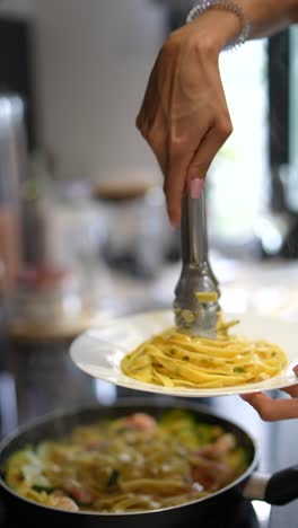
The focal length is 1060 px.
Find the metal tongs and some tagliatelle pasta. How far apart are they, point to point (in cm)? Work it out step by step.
Metal tongs: pixel (195, 274), depth ≈ 103.9 cm
Tagliatelle pasta: pixel (203, 360), depth ≈ 100.2 cm
Gap across the image ≈ 8.1 cm
Depth gap = 103.9 − 100.2 = 3.7 cm
Total distance = √(gap across the image² + depth gap²) = √(8.1² + 3.7²) = 8.9 cm
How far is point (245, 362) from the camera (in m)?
0.995
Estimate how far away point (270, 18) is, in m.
1.096
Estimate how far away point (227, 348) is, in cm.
102.5
